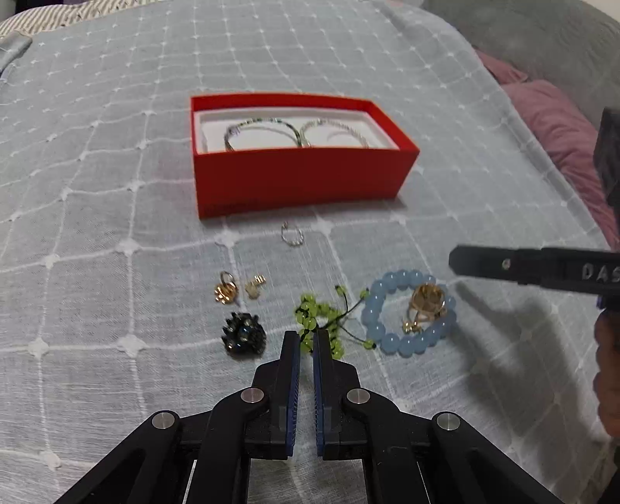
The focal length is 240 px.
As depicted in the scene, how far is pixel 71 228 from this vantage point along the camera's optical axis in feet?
0.539

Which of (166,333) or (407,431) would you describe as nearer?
(407,431)

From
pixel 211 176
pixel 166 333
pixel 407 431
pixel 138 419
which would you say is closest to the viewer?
pixel 407 431

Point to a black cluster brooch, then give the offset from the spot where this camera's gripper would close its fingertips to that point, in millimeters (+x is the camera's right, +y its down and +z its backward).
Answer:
(244, 337), offset (-35, 6, -12)

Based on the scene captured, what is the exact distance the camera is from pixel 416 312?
18.6 centimetres

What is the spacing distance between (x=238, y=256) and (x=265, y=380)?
4.37 inches

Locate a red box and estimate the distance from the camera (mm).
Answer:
[302,182], 203 mm

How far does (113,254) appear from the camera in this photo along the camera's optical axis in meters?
0.162

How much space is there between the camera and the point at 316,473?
0.116m

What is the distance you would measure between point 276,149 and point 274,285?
0.087 m

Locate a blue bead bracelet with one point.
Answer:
(389, 343)

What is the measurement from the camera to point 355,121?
0.255m

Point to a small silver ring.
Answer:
(290, 237)

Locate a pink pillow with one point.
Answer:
(561, 132)

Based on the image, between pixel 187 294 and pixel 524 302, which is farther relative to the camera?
pixel 524 302

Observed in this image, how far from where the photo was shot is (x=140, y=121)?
259 mm

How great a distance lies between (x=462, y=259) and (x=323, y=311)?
9.2 centimetres

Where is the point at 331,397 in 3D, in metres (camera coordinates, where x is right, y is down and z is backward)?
(0.006, 0.041, -0.077)

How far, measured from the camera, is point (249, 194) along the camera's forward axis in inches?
7.67

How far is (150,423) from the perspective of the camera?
0.199ft

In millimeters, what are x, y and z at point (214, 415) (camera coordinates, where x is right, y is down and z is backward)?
(-27, 44, -68)

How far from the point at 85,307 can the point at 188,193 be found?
118mm

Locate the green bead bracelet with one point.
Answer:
(310, 314)
